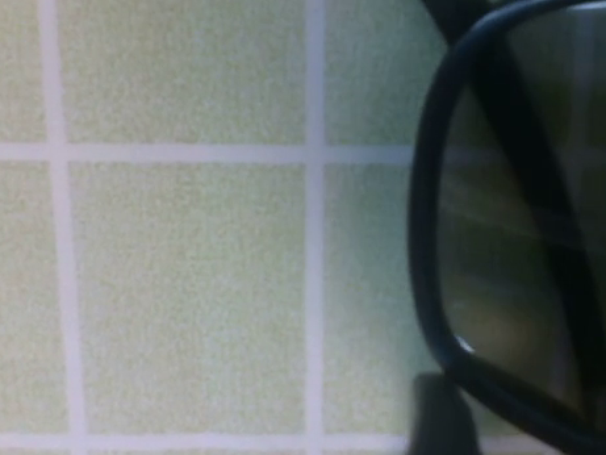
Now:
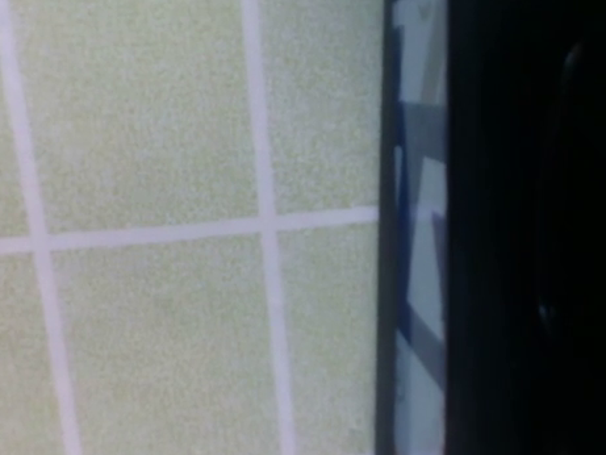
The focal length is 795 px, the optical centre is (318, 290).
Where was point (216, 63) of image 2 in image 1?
out of view
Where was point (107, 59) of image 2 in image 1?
out of view
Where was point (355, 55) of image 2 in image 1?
out of view
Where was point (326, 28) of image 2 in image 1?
out of view
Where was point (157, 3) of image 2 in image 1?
out of view
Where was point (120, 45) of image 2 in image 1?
out of view
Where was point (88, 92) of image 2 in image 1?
out of view
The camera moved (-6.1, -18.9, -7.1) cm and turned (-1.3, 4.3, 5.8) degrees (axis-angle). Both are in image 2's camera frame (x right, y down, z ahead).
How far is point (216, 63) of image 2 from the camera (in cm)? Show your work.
In image 1: out of view, so can't triangulate
Depth by eye ≈ 13.2 cm
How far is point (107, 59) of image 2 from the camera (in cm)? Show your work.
In image 1: out of view, so can't triangulate
Depth by eye ≈ 13.0 cm
